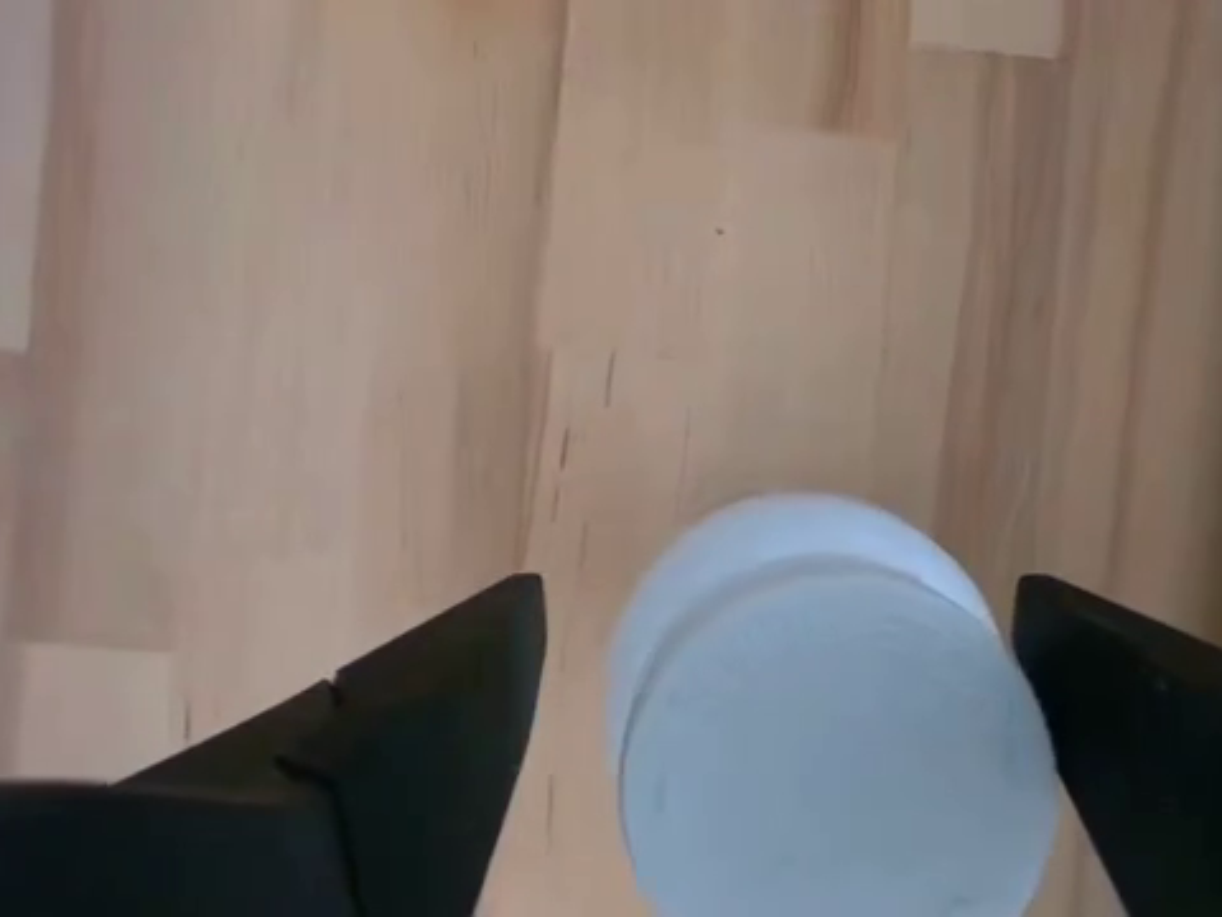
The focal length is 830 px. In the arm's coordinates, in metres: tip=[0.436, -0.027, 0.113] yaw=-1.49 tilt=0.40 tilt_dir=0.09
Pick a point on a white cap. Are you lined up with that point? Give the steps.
White cap: pixel (821, 701)
Where the gripper would land: (790, 604)
Error right in the picture ~ 0.001 m
Error up in the picture ~ -0.007 m
Picture right, in the arm's axes = (cos(yaw), sin(yaw)) = (cos(-1.49), sin(-1.49)) = (0.081, -0.997)
Picture up, in the arm's axes = (-sin(yaw), cos(yaw)) = (0.997, 0.081)
Move = error right * picture right + error up * picture up = 0.001 * (0.081, -0.997) + (-0.007) * (0.997, 0.081) = (-0.007, -0.002) m
Goal = tip + move = (0.436, -0.027) + (-0.007, -0.002) = (0.429, -0.029) m
Distance to move = sqrt((-0.007)**2 + (-0.002)**2) = 0.007 m
Lined up (within 0.02 m)? 0.007 < 0.02, so yes
